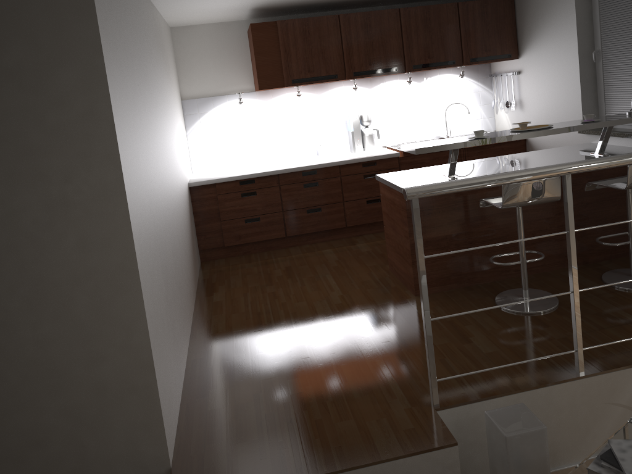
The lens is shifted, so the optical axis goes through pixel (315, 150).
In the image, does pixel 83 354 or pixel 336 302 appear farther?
pixel 336 302

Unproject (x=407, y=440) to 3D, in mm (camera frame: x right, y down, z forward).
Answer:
(393, 1244, 2316)

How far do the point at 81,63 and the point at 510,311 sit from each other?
9.34ft

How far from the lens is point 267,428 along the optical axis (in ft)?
8.29

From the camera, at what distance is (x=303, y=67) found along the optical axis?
5.23m

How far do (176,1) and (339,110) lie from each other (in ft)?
7.54

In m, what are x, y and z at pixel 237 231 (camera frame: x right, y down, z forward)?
(-0.76, 0.79, 5.27)

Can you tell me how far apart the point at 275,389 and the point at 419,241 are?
3.81 feet

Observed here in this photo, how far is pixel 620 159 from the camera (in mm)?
2562

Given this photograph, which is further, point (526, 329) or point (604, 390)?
point (526, 329)

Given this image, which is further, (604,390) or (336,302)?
(336,302)

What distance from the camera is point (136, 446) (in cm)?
229

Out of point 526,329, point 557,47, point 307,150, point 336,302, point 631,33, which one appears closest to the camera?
point 526,329

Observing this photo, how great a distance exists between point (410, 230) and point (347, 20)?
2.38 m

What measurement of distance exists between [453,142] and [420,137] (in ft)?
8.45

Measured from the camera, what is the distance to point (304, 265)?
4.79 meters

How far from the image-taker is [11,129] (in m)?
2.10

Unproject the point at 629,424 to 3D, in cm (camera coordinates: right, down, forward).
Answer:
(135, 118, 233)

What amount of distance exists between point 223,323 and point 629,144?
11.1 feet

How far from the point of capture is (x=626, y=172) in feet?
13.2

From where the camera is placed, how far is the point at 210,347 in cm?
342

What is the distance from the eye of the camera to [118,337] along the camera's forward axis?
2.24m

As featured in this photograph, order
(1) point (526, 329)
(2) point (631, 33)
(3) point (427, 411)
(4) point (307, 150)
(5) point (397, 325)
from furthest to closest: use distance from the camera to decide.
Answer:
(4) point (307, 150)
(2) point (631, 33)
(5) point (397, 325)
(1) point (526, 329)
(3) point (427, 411)
